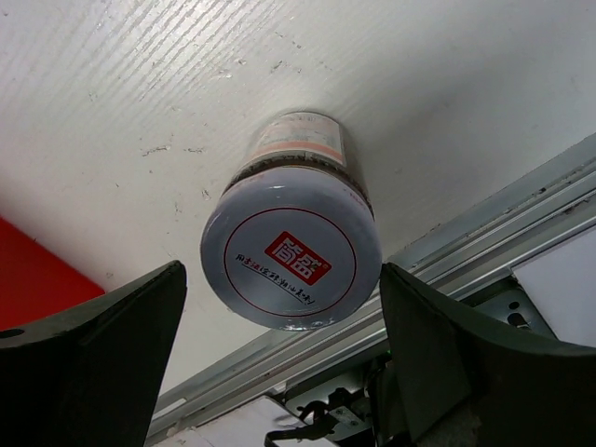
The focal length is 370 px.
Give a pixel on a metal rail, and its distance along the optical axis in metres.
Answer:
(484, 233), 0.237 metres

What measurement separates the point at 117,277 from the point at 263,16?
0.626ft

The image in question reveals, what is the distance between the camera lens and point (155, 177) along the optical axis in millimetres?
213

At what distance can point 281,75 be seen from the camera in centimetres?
18.1

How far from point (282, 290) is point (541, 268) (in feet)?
0.598

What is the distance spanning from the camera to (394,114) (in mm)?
187

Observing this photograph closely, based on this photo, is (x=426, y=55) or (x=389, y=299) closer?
(x=389, y=299)

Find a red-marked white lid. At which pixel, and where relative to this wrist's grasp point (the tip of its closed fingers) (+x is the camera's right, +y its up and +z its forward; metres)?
(291, 252), offset (0.004, 0.009, -0.032)

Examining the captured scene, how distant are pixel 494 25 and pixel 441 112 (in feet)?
0.139

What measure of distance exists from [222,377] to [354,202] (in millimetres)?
262

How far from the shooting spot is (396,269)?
131 mm

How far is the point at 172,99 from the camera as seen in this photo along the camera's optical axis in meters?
0.190

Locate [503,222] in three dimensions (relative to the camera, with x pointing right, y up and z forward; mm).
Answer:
(132, 4, 232)

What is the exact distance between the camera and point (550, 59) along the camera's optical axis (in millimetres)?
171

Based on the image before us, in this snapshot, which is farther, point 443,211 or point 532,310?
point 532,310

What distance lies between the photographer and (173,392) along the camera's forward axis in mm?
324

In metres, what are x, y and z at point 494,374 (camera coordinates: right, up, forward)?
(0.033, -0.025, 0.061)

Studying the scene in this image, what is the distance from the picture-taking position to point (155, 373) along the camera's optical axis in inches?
4.54

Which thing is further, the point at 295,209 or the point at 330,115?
the point at 330,115
